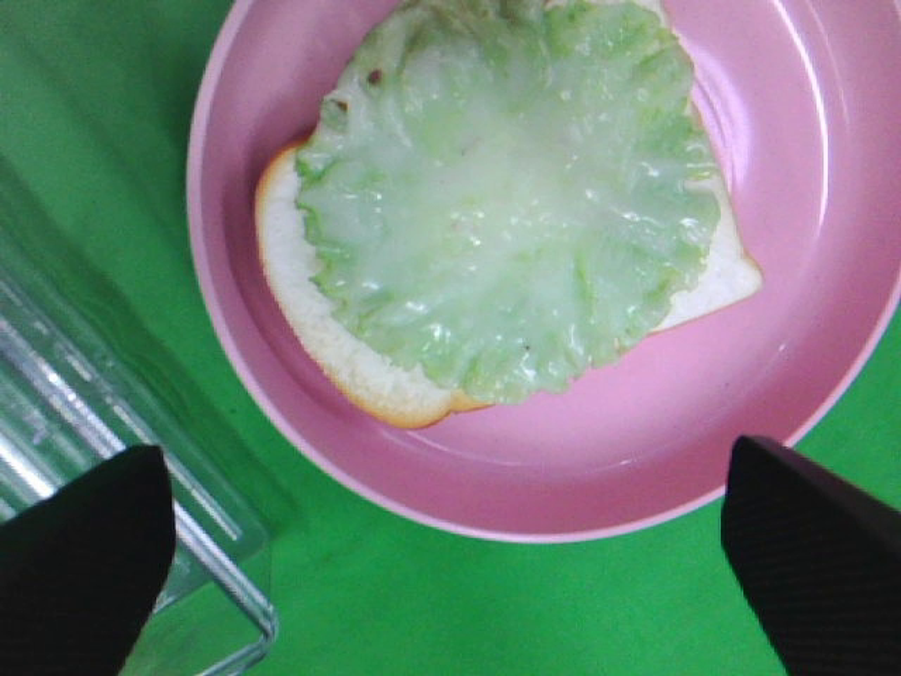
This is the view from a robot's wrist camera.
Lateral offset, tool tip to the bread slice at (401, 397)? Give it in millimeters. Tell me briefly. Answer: Just about 13 millimetres left.
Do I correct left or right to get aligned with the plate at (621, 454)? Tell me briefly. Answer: Should be right.
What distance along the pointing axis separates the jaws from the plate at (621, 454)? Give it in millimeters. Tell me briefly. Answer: Roughly 106 millimetres ahead of the tips.
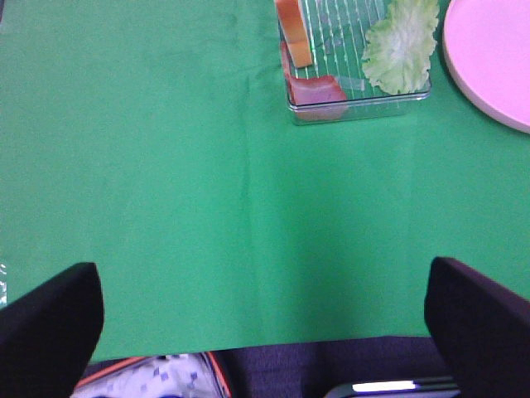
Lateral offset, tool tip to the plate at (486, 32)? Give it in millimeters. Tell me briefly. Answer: Just about 232 millimetres right.
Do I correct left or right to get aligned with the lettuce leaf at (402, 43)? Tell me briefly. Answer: Should be right.
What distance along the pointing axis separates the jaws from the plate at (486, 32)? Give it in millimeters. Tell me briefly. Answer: Roughly 341 millimetres ahead of the tips.
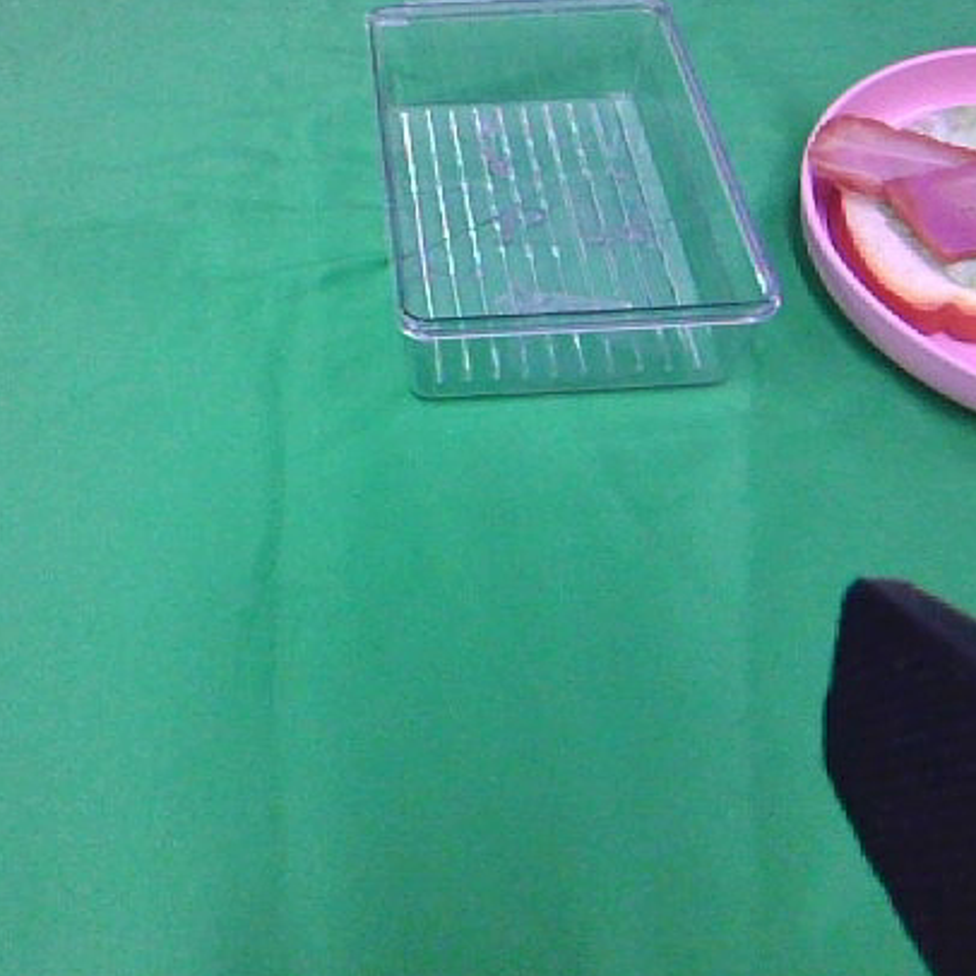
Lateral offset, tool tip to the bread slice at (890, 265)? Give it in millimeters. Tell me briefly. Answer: Just about 208 millimetres right.
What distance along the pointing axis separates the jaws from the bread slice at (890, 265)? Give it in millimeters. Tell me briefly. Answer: Roughly 335 millimetres ahead of the tips.
